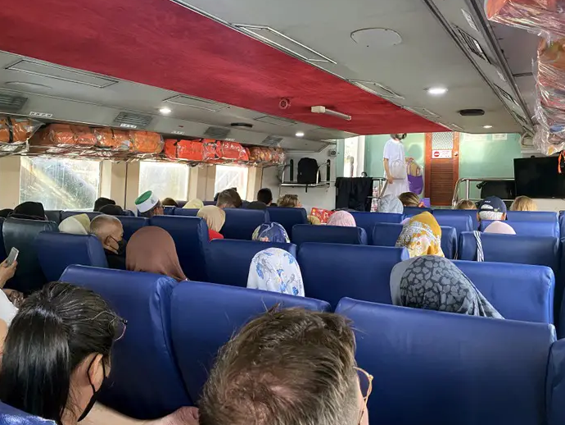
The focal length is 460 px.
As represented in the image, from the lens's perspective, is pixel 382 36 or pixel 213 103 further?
pixel 213 103

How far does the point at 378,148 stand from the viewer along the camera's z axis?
44.7 feet

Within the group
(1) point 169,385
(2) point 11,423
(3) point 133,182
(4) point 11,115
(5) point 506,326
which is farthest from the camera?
(3) point 133,182

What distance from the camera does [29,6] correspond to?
251cm

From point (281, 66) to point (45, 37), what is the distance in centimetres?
188

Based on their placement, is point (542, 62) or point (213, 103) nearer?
point (542, 62)

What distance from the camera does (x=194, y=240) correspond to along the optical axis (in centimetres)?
344

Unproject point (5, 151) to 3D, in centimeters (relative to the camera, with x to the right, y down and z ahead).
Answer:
(-343, -76, 558)

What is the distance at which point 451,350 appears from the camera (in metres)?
1.22

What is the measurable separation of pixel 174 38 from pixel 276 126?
16.5 ft

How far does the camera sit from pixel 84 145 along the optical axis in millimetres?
6199

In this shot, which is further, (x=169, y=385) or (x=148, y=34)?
(x=148, y=34)

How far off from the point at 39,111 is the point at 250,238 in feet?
9.16

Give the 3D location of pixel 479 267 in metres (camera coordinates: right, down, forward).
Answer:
(0.96, 0.27, 2.24)

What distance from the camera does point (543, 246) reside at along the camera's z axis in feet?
10.6

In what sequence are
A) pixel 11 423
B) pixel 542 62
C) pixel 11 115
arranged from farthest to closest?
pixel 11 115, pixel 542 62, pixel 11 423

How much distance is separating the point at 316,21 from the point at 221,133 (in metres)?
5.41

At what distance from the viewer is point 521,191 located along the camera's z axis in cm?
989

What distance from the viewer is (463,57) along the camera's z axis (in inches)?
140

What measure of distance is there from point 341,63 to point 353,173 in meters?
9.35

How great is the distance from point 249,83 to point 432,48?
6.61ft

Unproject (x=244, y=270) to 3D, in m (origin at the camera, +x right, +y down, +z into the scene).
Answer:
(-0.24, 0.36, 2.81)

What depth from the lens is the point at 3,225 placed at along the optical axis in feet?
12.2
